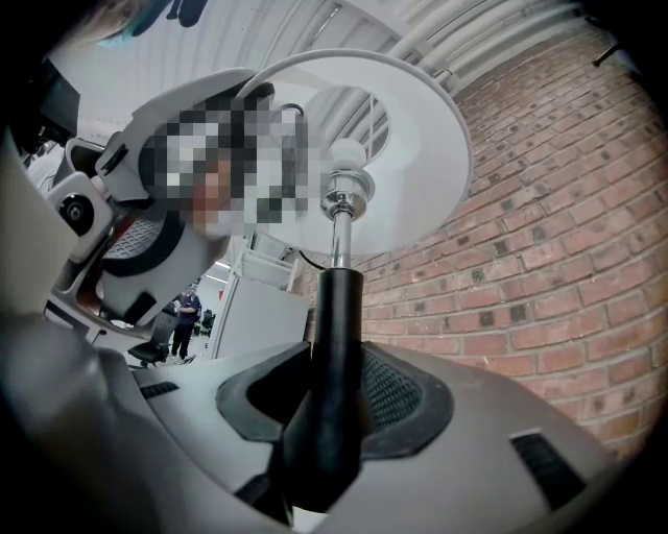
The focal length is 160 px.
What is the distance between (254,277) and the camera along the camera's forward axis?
180.2 centimetres

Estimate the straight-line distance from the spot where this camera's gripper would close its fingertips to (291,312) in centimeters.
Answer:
95.8

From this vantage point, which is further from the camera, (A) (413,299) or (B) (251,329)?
(B) (251,329)

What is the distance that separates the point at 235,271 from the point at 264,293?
667 mm

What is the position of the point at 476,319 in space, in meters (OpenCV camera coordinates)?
(0.361, 0.141, 0.311)

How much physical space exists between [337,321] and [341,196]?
0.306ft

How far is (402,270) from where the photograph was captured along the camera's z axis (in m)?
0.587

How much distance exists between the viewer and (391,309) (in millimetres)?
565

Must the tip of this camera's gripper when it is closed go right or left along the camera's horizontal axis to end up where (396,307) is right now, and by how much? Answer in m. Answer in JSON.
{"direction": "right", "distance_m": 0.232}

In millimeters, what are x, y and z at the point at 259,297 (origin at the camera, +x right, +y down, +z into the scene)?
(-464, 203, 896)

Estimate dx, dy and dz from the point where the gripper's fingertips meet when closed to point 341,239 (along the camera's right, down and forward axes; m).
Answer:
(0.012, -0.071, 0.007)

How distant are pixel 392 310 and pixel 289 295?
27.22 inches

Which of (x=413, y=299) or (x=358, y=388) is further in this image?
(x=413, y=299)

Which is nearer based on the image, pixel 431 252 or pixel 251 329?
pixel 431 252

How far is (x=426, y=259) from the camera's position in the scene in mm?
509

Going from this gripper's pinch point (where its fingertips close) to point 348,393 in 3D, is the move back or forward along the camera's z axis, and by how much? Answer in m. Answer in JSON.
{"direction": "back", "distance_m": 0.021}

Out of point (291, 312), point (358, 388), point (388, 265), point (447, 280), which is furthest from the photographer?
point (291, 312)

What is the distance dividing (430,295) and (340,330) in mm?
467

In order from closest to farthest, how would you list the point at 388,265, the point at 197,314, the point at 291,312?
the point at 388,265
the point at 291,312
the point at 197,314

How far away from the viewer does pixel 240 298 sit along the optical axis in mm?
831

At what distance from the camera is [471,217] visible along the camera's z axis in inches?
15.71

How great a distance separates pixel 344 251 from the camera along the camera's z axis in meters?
0.111

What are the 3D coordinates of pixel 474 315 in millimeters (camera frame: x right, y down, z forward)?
(360, 132, 319)

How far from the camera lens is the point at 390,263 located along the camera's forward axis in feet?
2.141

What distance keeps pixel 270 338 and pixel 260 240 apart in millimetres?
2211

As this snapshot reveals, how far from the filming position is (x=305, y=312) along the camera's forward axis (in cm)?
104.1

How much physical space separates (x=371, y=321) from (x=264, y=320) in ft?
2.074
